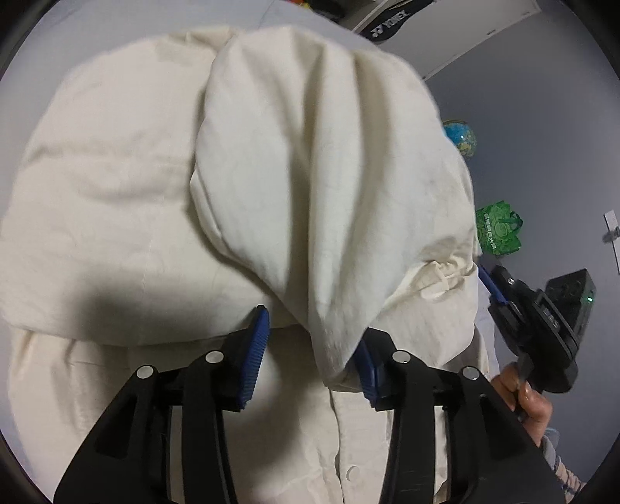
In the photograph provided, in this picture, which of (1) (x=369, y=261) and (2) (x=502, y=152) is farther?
(2) (x=502, y=152)

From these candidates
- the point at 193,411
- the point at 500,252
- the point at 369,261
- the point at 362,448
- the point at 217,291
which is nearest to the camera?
the point at 193,411

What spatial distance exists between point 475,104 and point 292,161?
2103 millimetres

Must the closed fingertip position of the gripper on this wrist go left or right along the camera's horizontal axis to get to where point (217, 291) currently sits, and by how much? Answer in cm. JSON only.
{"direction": "left", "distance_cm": 4.6}

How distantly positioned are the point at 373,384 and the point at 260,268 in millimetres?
69

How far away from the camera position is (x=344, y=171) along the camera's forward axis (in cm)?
9.3

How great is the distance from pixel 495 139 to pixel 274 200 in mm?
1875

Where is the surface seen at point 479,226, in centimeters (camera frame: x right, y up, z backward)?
(95.2, 14.8, -108.3)

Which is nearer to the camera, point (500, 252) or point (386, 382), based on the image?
point (386, 382)

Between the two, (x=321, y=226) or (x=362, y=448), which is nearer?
(x=321, y=226)

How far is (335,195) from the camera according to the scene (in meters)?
0.092

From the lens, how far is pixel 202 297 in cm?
10.8

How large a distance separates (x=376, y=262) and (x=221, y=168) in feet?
0.262

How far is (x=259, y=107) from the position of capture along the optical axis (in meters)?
0.106

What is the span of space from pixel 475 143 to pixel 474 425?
1.711m

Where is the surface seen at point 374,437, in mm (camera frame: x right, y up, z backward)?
(64, -182, -175)

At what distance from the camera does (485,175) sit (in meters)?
1.258

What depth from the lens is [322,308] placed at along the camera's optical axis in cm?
9.0

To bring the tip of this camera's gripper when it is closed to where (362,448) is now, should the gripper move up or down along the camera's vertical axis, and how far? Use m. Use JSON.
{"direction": "down", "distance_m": 0.151}

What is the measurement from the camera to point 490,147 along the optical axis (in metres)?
1.203

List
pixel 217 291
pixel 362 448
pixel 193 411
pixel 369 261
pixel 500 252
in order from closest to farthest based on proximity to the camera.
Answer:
pixel 193 411 < pixel 369 261 < pixel 217 291 < pixel 362 448 < pixel 500 252

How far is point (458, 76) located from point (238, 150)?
94.00 inches

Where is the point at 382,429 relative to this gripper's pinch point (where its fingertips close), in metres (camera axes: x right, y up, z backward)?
(0.073, -0.143, -0.052)

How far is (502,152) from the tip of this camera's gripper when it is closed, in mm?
1805

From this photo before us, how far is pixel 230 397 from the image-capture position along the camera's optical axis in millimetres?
62

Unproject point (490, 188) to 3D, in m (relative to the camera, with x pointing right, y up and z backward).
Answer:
(1.224, 0.436, -1.226)

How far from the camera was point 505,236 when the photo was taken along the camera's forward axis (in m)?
0.985
